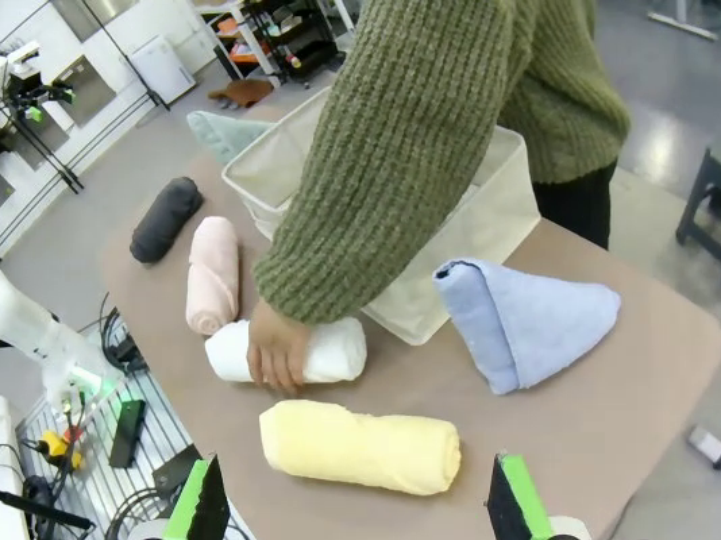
Suppose a tracker confused the two and placed the white roll at x=338, y=344 at the pink roll at x=215, y=269's location. In the image, is its error toward the left or right?
Left.
As the camera sees it, on which side, right or left, is the white roll at x=338, y=344 free to be touched without a sideways swipe also catching the pink roll at x=215, y=269?
Right.
If you convert top-origin pixel y to y-up coordinates using y' = height - y, which has the smaller y', the yellow roll at x=311, y=439 or the white roll at x=338, y=344?
The yellow roll.
Trimming the picture strip by strip from its bottom, does the white roll at x=338, y=344 survive longer than the yellow roll at x=311, y=439?
Yes.
Which direction of camera yaw, left or right, would take the blue cone towel at x=524, y=324 farther from the middle of the image?
Left.
